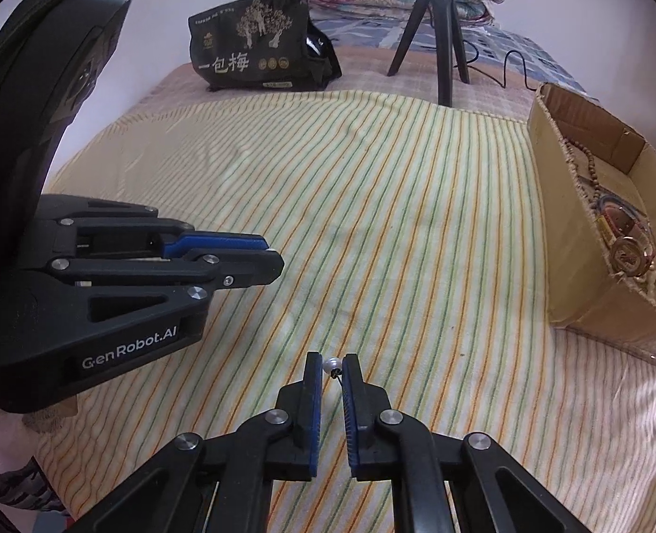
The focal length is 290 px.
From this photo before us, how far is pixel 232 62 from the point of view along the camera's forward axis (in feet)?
1.064

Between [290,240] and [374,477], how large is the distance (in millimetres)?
145

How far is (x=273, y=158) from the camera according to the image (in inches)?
9.21

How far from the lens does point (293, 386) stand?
0.312ft

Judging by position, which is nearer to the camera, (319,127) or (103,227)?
(103,227)

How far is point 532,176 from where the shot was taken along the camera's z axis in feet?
0.638

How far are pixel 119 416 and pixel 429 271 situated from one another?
21.1cm

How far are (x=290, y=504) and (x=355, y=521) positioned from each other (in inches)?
1.25

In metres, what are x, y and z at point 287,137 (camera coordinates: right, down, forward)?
(-0.037, -0.122, 0.251)

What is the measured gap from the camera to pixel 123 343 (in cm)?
6.2

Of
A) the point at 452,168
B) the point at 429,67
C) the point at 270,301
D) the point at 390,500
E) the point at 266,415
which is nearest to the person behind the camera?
the point at 266,415

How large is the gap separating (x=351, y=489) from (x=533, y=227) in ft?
0.648

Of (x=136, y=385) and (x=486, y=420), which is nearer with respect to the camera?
(x=486, y=420)

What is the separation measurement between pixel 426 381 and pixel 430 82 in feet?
1.231

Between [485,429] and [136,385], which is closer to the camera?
[485,429]

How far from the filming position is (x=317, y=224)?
0.186 m

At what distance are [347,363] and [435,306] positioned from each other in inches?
2.46

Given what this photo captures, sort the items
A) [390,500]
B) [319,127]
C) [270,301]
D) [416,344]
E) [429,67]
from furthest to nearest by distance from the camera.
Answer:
[429,67], [319,127], [270,301], [416,344], [390,500]

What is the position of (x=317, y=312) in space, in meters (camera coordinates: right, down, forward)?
(-0.005, 0.025, 0.154)

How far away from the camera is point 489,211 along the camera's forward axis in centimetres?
17.6

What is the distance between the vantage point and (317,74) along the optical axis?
0.987 feet

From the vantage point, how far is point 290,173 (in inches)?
8.58

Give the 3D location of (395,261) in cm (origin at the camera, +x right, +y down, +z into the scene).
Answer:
(3.9, -0.3, 16.4)
